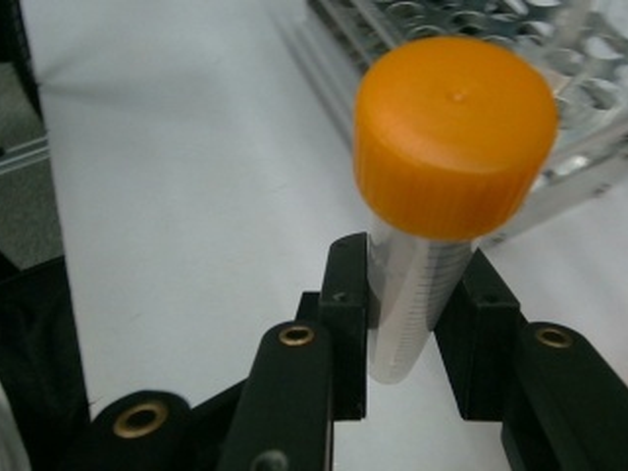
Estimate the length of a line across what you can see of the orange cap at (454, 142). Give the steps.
Physical size ~ 2.0 cm
Endpoints: (449, 238), (460, 38)
Size in the image = sqrt((460 - 449)**2 + (238 - 38)**2) = 200 px
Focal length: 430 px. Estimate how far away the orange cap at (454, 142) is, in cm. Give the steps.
Distance = focal length * physical size / size in the image = 430 * 2.0 / 200 = 4.3 cm
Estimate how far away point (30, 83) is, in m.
0.32
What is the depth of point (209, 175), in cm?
27.3
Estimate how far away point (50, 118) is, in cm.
30.4
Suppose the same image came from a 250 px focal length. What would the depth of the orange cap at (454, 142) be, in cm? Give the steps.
Distance = focal length * physical size / size in the image = 250 * 2.0 / 200 = 2.5 cm
